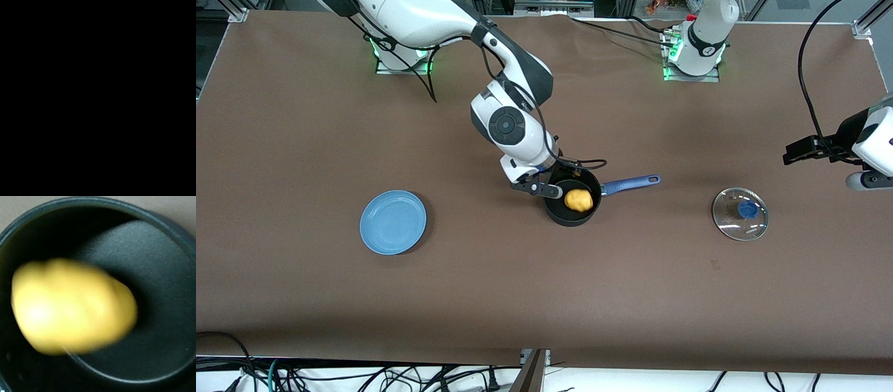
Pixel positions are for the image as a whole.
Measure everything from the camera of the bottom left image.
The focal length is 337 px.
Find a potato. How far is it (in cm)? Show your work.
Position in the image: (74, 306)
Edges: (12, 306), (137, 306)
Size in the image = 137 − 12 = 125 px
Actual size ≈ 8.8 cm
Depth = focal length × actual size ÷ size in the image = 337 × 8.8 ÷ 125 = 23.7 cm
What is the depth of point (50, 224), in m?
0.227
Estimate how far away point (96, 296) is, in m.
0.227
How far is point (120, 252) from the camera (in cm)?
25.8
